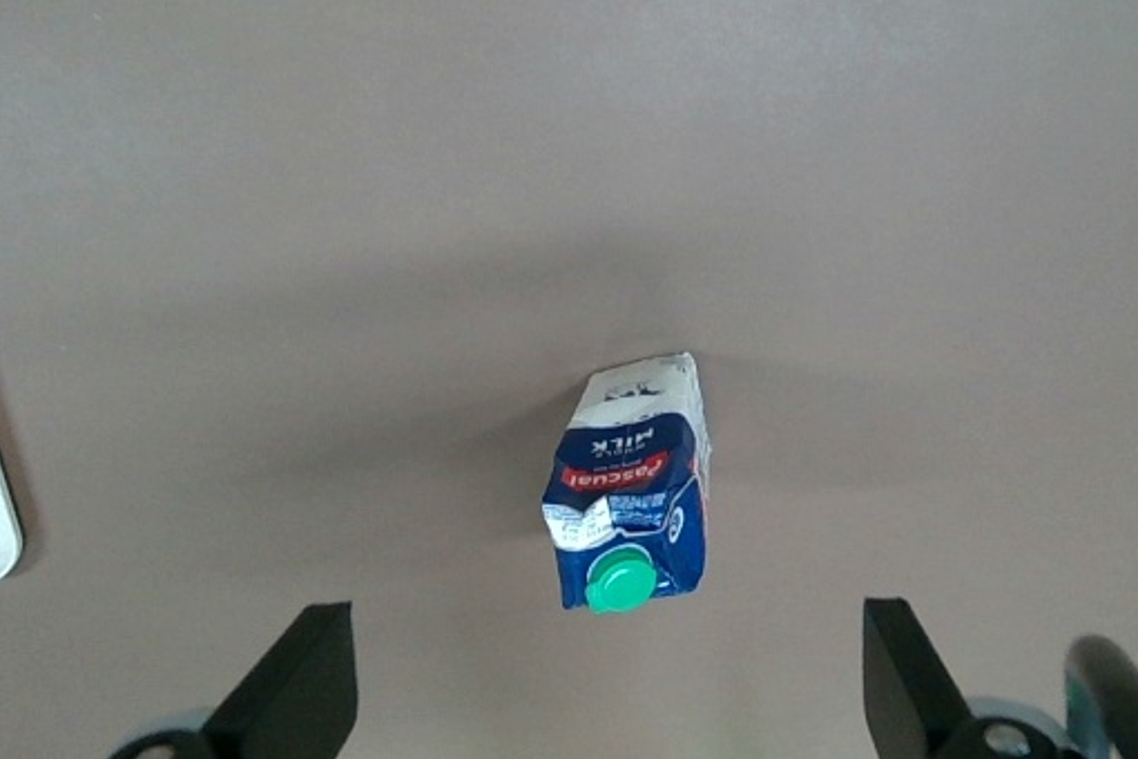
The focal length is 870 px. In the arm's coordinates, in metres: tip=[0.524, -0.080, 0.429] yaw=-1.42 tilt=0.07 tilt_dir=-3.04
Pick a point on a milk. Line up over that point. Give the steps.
Milk: pixel (632, 519)
Going straight down, the gripper lands at: (645, 267)
Error right in the picture ≈ -0.005 m
Error up in the picture ≈ -0.090 m
Picture right, in the arm's axes = (cos(yaw), sin(yaw)) = (cos(-1.42), sin(-1.42)) = (0.150, -0.989)
Picture up, in the arm's axes = (-sin(yaw), cos(yaw)) = (0.989, 0.150)
Move = error right × picture right + error up × picture up = -0.005 × (0.150, -0.989) + (-0.090) × (0.989, 0.150) = (-0.090, -0.009) m
Goal = tip + move = (0.524, -0.080) + (-0.090, -0.009) = (0.434, -0.089) m
Distance to move = √((-0.090)² + (-0.009)²) = 0.090 m
Lined up before moving (within 0.02 m)? 0.090 ≥ 0.02, so no
